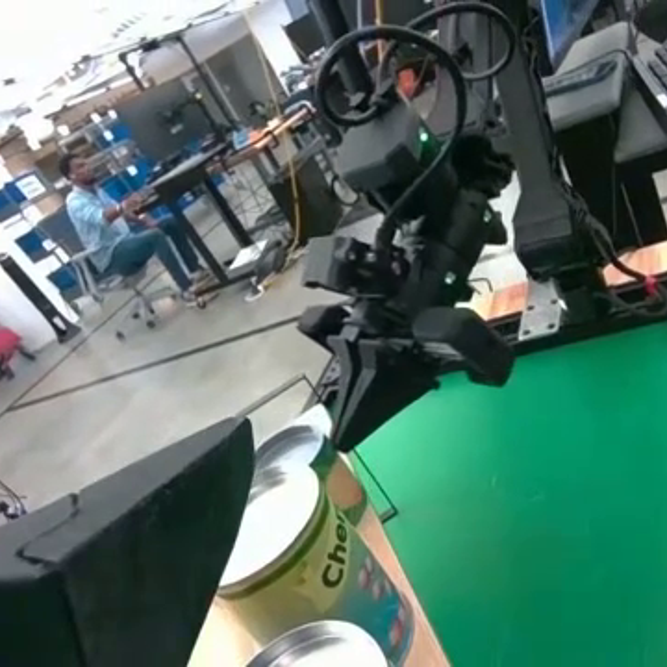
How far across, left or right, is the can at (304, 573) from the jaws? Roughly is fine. Left: 6 cm.
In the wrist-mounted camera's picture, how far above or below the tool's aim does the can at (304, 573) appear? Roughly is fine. Down: 12 cm.
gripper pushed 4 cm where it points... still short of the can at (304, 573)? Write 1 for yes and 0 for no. 1
